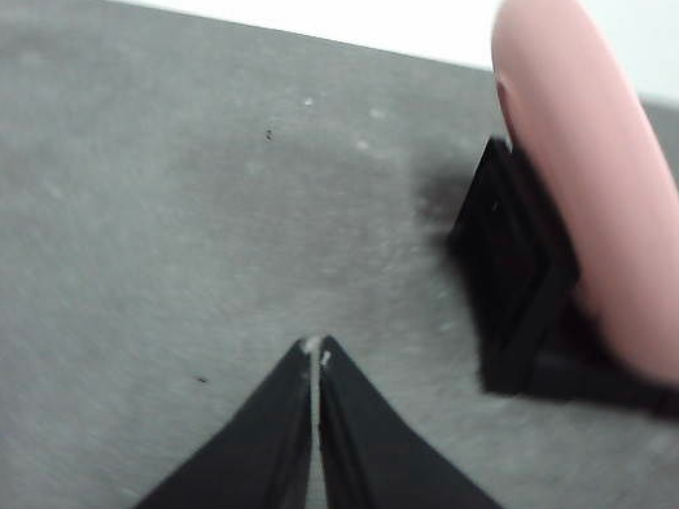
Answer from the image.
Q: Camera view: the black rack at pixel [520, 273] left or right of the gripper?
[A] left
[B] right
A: B
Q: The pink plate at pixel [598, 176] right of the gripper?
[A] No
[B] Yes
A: B
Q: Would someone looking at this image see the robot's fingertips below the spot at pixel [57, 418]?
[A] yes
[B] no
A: B
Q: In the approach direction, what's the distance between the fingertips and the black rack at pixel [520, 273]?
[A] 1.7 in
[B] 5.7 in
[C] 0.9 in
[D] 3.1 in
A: B
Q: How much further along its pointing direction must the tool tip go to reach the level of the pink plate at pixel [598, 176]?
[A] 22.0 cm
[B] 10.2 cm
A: B
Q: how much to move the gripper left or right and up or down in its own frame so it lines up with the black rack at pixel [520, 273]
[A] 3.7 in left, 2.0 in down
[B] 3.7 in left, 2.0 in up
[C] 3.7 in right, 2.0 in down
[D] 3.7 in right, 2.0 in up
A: C
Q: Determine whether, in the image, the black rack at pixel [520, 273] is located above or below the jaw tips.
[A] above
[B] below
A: A
